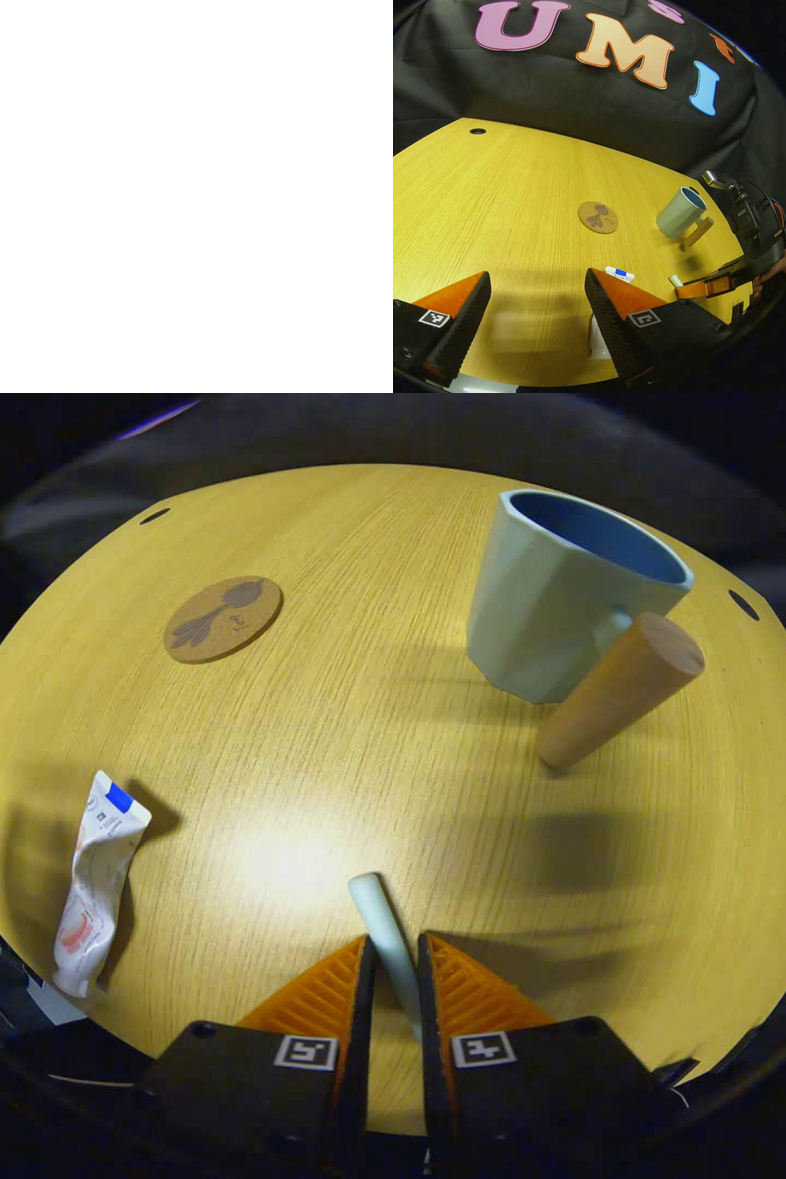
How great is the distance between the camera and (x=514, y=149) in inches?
18.38

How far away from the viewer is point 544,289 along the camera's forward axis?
206 mm

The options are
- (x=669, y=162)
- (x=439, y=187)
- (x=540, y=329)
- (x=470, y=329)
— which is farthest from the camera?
(x=669, y=162)

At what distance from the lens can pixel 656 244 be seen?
0.367m

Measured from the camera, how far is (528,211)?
307mm

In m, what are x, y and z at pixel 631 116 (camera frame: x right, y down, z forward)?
(0.176, -0.331, 0.624)

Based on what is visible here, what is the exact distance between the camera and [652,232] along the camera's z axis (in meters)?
0.397

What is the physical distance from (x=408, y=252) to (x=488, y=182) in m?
0.220

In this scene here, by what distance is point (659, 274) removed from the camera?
30.0 centimetres

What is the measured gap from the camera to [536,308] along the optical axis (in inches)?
7.09

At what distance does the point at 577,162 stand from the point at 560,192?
0.174 meters

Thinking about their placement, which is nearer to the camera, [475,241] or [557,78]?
[475,241]

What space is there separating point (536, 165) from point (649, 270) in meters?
0.368

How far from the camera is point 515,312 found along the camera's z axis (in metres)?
0.165

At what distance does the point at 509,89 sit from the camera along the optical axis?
19.05 inches

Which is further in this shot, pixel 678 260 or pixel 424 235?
pixel 678 260

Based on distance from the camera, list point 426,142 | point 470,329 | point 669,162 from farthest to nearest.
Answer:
point 669,162 → point 426,142 → point 470,329

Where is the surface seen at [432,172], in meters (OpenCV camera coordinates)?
(-0.317, -0.061, 0.274)

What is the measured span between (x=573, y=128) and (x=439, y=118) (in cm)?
51.2

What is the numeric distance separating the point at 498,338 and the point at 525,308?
0.056 metres

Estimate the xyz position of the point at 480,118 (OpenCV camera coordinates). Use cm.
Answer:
(-38.5, -34.4, 53.9)

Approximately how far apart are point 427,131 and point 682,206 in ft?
2.793

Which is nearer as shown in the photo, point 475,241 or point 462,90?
point 475,241
